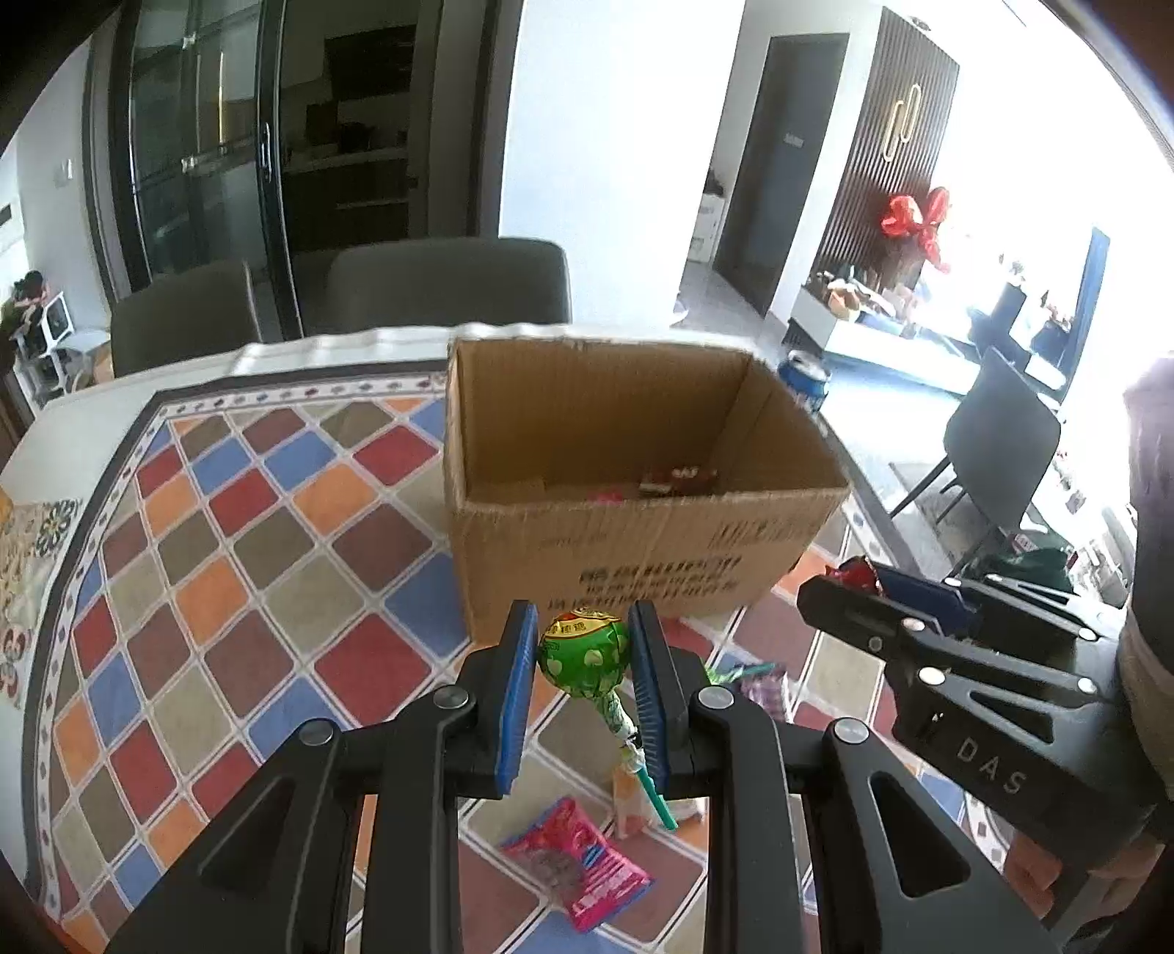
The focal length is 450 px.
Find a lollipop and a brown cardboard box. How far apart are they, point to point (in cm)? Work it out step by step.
Lollipop: pixel (585, 654), depth ≈ 10.9 cm
Brown cardboard box: pixel (552, 425), depth ≈ 34.4 cm
Gap across the image ≈ 9.8 cm
Depth gap = 34.4 - 10.9 = 23.5 cm
Total distance = √(gap across the image² + depth gap²) = √(9.8² + 23.5²) = 25.5 cm
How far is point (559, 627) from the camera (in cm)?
11.5
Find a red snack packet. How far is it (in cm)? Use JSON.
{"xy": [560, 849], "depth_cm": 20.4}
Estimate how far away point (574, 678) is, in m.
0.11
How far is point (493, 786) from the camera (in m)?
0.07
